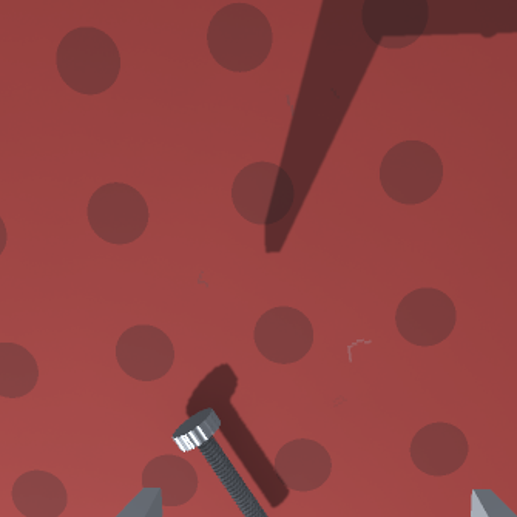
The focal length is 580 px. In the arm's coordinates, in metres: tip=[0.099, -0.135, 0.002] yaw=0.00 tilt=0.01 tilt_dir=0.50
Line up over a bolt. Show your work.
Bolt: at (221, 463)
Where the gripper would land: (313, 415)
Offset right in the image ≈ -0.029 m
Offset up in the image ≈ -0.012 m
Image right, in the arm's axes = (cos(yaw), sin(yaw)) = (cos(0.00), sin(0.00)) = (1.000, 0.000)
Image up, in the arm's axes = (-sin(yaw), cos(yaw)) = (0.000, 1.000)
Move = offset right · image right + offset up · image up = -0.029 · (1.000, 0.000) + (-0.012) · (0.000, 1.000) = (-0.029, -0.012) m
New position = tip + move = (0.099, -0.135) + (-0.029, -0.012) = (0.070, -0.147) m
Length of the move = √((-0.029)² + (-0.012)²) = 0.031 m
Lined up before the move (within 0.02 m)? 0.031 ≥ 0.02, so no
